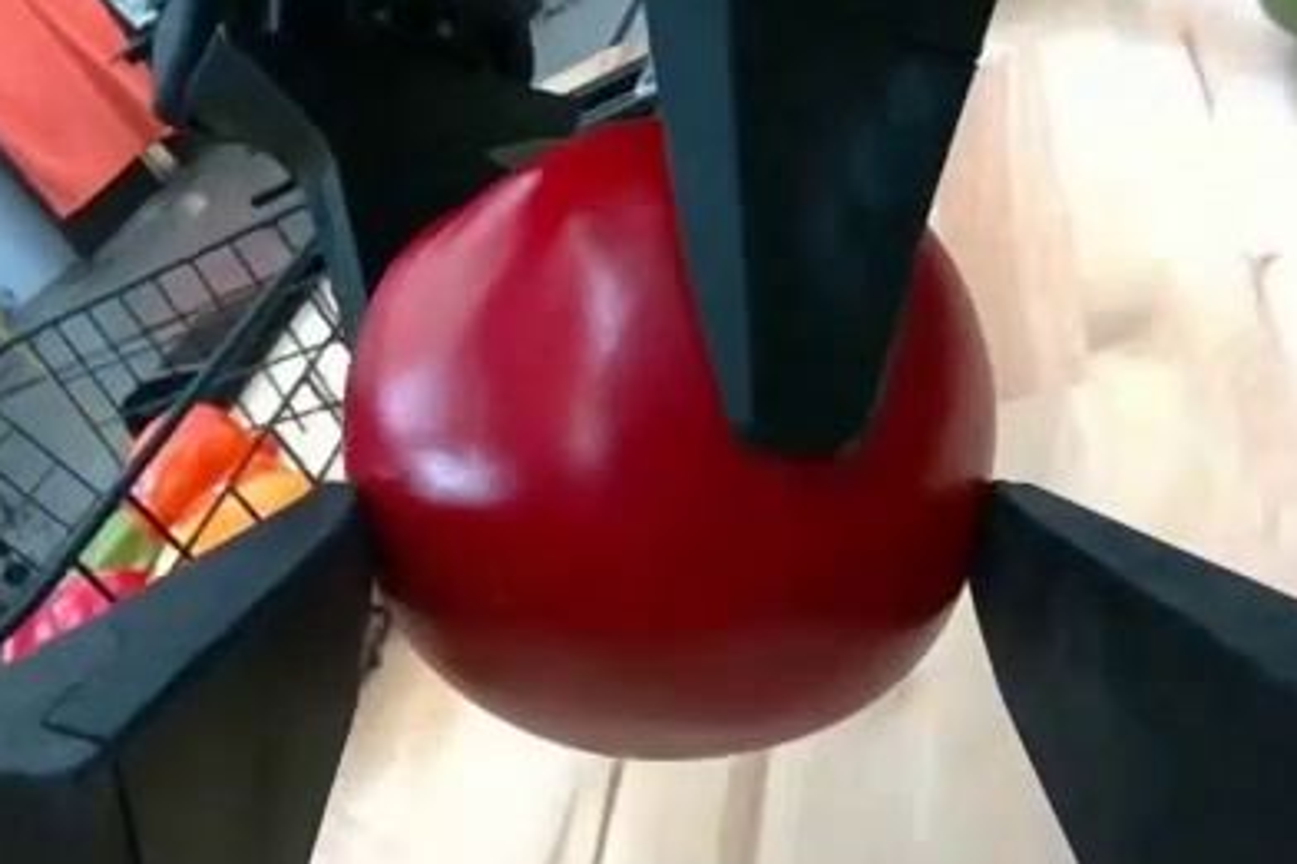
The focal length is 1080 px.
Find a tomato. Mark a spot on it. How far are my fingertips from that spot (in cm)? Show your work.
Where the fingertips would meet: at (677, 521), depth ~ 11.0 cm
Tomato: at (670, 587), depth ~ 9.0 cm
Ahead = object depth - fingertip depth = 9.0 - 11.0 = -2.0 cm
Right of the fingertips ~ -0.2 cm
Down from the fingertips ~ 0.2 cm
Total distance = sqrt(ahead**2 + right**2 + down**2) = sqrt((-2.0)**2 + (-0.2)**2 + 0.2**2) = 2.0 cm
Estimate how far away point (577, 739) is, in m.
0.103
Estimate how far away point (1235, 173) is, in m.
0.328
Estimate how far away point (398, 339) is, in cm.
10.3
